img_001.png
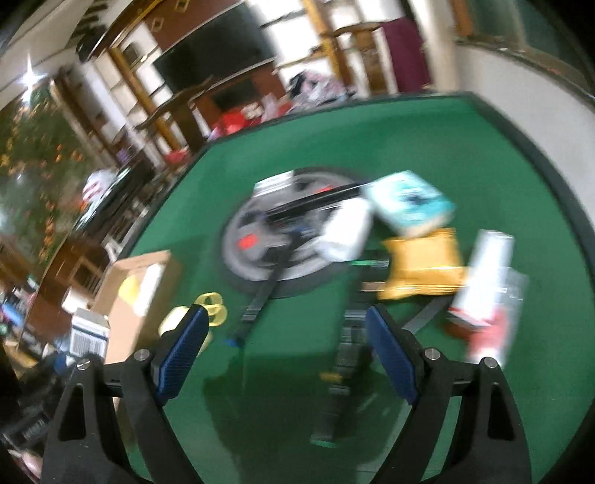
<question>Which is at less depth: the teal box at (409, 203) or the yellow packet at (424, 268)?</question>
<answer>the yellow packet</answer>
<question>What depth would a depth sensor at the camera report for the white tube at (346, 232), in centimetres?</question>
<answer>about 20.2 cm</answer>
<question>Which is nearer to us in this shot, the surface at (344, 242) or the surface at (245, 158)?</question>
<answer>the surface at (344, 242)</answer>
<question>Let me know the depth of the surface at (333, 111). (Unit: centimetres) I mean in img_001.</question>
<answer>about 49.0 cm</answer>
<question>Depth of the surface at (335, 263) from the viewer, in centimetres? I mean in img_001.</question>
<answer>about 22.2 cm</answer>
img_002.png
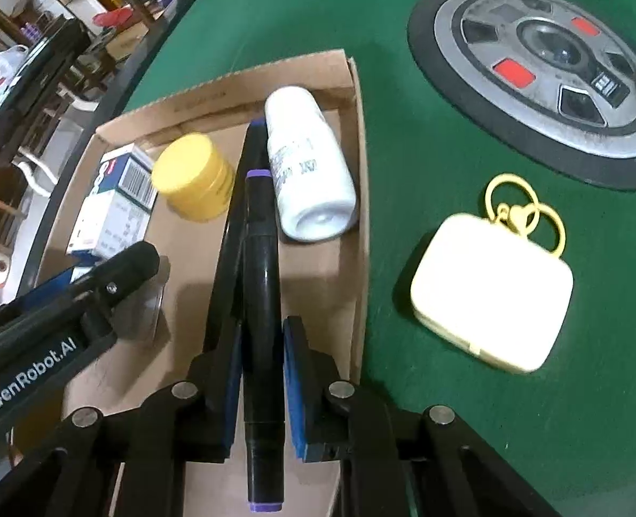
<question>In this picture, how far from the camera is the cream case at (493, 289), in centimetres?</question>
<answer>about 10.2 cm</answer>
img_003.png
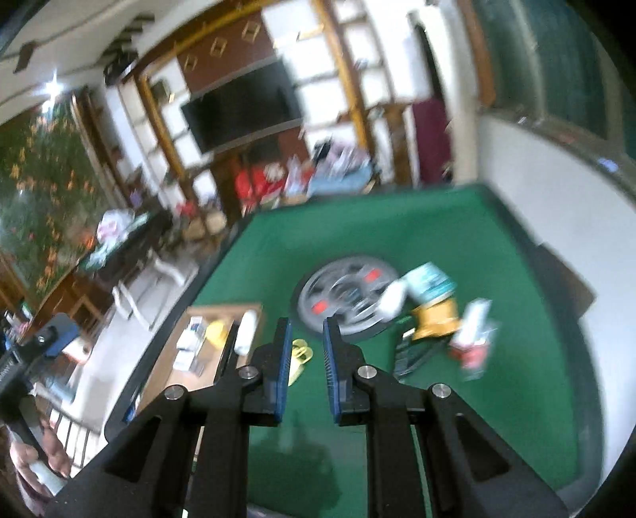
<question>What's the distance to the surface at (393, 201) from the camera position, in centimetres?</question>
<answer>about 67.2 cm</answer>
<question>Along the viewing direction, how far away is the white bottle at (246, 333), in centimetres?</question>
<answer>about 40.0 cm</answer>
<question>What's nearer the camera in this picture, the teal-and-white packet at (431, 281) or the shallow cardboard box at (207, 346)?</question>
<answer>the teal-and-white packet</answer>
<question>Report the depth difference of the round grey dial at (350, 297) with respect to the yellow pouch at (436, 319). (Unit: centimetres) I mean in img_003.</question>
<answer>about 13.1 cm</answer>
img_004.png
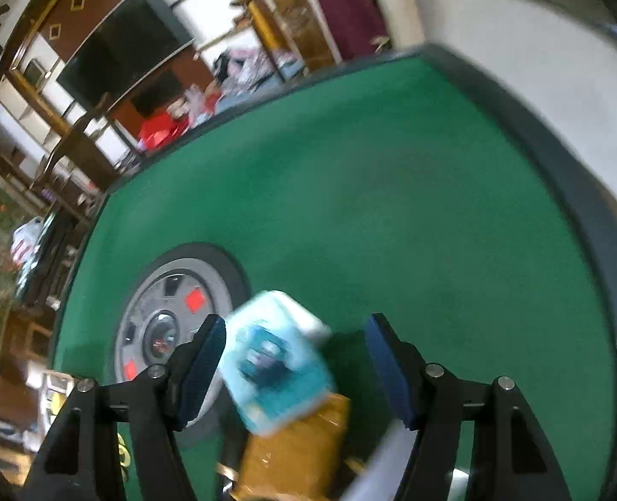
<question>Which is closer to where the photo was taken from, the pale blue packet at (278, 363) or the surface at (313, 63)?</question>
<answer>the pale blue packet at (278, 363)</answer>
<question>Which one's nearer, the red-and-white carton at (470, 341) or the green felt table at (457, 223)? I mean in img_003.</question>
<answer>the red-and-white carton</answer>
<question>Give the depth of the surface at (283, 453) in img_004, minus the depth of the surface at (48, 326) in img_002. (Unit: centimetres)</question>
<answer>3.2 cm</answer>
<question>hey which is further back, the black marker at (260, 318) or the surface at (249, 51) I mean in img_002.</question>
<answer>the surface at (249, 51)</answer>
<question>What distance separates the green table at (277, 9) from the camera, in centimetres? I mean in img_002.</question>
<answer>about 24.2 cm</answer>
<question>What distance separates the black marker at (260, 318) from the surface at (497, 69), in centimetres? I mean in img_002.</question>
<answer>about 18.9 cm</answer>
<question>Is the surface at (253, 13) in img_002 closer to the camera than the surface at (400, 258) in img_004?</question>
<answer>no</answer>
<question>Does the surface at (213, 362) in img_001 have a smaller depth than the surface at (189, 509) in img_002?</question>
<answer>no</answer>
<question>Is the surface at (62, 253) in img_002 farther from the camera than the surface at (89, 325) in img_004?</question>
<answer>no</answer>
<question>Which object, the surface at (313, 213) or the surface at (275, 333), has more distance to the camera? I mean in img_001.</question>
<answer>the surface at (313, 213)</answer>
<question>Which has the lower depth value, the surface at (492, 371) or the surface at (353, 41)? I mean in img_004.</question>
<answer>the surface at (492, 371)</answer>
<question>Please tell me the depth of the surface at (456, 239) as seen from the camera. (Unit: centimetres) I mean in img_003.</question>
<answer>about 46.9 cm</answer>
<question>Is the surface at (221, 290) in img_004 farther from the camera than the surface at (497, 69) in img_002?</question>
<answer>yes</answer>
